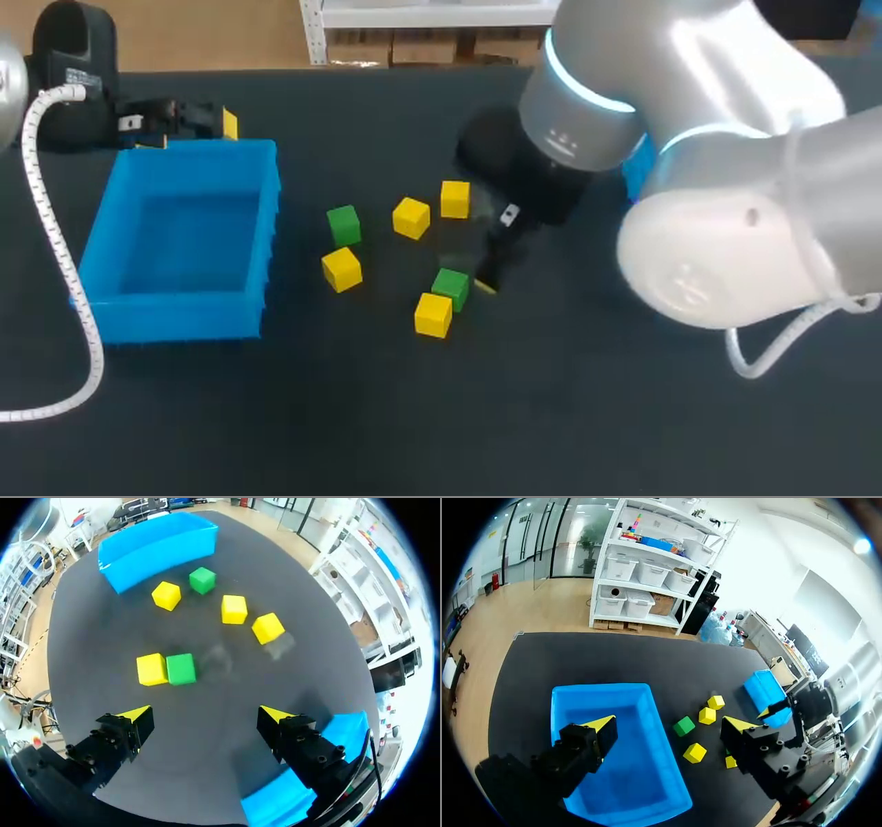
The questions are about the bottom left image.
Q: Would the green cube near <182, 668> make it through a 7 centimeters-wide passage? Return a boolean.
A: true
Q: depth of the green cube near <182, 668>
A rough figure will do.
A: 0.15 meters
